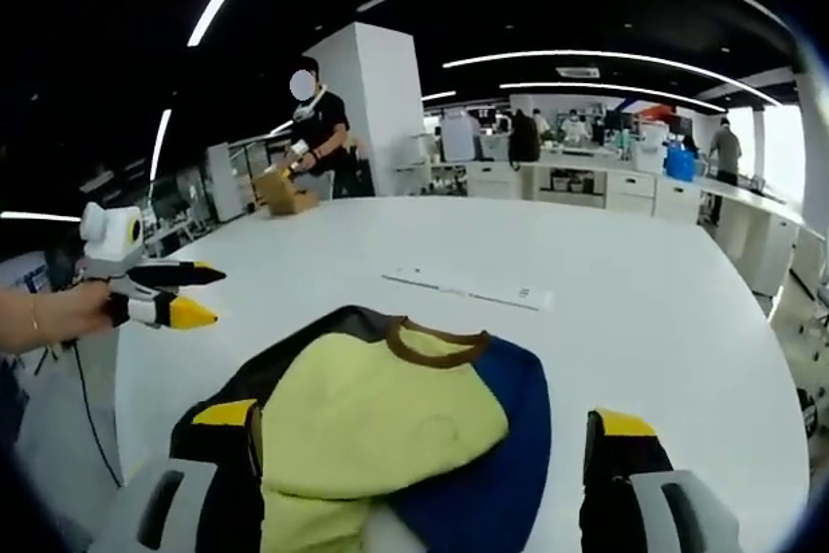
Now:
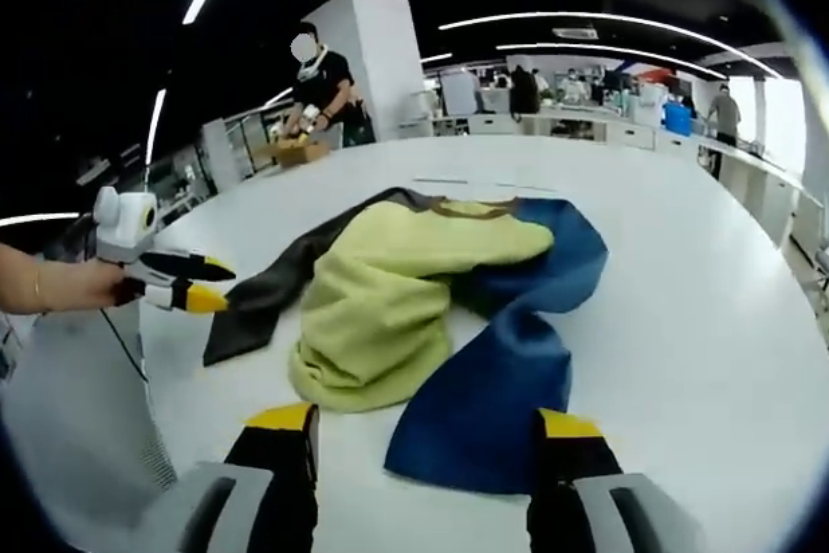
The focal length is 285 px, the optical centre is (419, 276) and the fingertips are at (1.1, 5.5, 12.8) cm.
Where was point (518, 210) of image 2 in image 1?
[481, 358]
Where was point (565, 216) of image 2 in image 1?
[530, 383]
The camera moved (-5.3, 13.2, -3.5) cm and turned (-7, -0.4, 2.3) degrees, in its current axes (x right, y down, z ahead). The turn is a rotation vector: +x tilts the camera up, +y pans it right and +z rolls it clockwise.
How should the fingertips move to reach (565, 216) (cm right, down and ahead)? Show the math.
Same point in image 1: (530, 383)
Lens distortion: too large to triangulate
Estimated depth ≈ 26.2 cm
Right of the camera ≈ 15.1 cm
Down from the camera ≈ -6.2 cm
From the fingertips = (right, down, depth) - fingertips = (15.1, -6.2, 26.2) - (1.1, 5.5, 12.8) = (14.0, -11.7, 13.4) cm
Would the fingertips close on that exact spot? no
